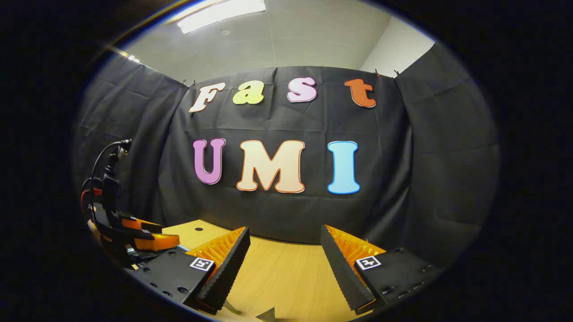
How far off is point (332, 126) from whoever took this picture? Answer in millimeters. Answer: about 753 millimeters
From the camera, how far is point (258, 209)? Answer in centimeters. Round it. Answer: about 75 centimeters
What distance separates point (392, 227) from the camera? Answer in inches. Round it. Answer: about 24 inches
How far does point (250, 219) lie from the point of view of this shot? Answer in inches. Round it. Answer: about 30 inches
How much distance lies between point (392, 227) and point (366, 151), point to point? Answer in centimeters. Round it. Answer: about 56 centimeters
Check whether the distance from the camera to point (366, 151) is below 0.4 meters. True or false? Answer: false
